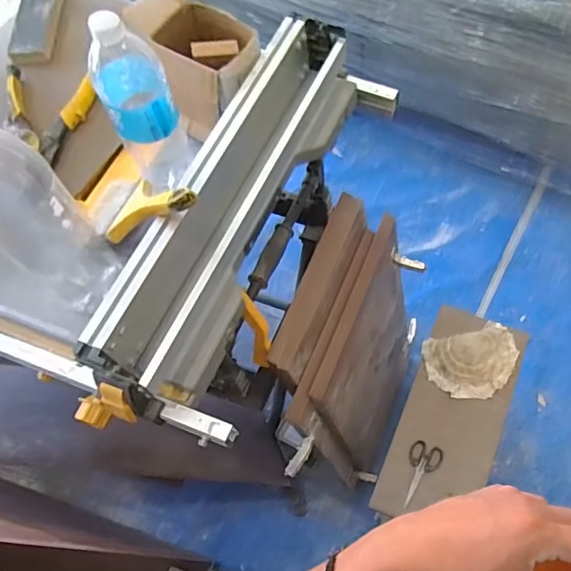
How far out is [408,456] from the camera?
0.95 meters

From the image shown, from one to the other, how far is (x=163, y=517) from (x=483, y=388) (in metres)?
0.94

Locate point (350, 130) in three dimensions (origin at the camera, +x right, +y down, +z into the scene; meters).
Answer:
(0.249, -0.527, 1.967)

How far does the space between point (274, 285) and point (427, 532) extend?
0.86m

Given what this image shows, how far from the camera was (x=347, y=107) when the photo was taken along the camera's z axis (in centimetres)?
88.6

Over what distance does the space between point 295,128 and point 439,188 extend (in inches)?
45.73

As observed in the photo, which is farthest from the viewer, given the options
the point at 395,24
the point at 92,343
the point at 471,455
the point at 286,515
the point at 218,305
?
the point at 395,24

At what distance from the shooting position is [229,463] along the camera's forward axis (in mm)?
1106

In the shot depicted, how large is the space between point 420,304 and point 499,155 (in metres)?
0.61

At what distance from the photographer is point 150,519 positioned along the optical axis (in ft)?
4.57

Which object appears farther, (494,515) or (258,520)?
(258,520)

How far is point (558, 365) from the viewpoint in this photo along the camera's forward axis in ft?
4.75

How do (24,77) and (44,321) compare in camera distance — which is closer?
(44,321)

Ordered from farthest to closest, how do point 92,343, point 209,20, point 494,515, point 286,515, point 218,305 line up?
1. point 286,515
2. point 209,20
3. point 218,305
4. point 92,343
5. point 494,515

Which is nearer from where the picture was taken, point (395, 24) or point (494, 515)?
point (494, 515)

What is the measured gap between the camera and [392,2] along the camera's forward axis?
1482mm

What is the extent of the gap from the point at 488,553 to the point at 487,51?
4.930ft

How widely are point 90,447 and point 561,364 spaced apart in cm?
128.3

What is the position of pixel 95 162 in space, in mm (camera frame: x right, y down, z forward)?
(-271, -167, 863)

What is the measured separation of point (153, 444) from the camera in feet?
3.28

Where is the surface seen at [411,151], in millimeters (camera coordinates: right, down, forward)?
(461, -454, 1906)

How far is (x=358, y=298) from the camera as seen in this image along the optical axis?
94.6cm

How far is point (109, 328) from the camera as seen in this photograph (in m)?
0.62
